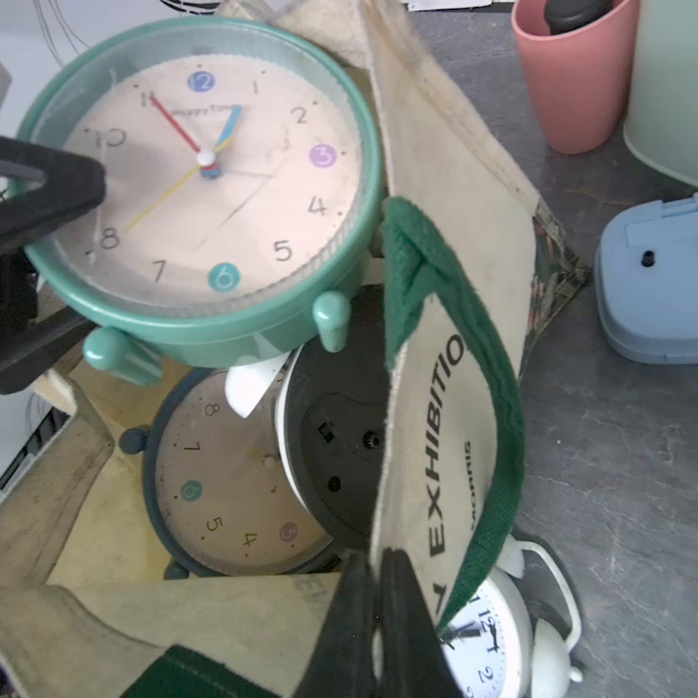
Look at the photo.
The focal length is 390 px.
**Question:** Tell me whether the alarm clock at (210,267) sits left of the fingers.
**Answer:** Yes

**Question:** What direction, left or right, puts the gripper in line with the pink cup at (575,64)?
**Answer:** Right

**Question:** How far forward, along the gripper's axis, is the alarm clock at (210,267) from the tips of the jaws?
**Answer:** 5.8 centimeters

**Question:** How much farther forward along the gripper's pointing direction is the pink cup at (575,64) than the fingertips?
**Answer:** 23.9 centimeters

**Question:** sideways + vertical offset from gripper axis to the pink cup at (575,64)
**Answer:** Right: 12.6 centimeters, then up: 12.8 centimeters

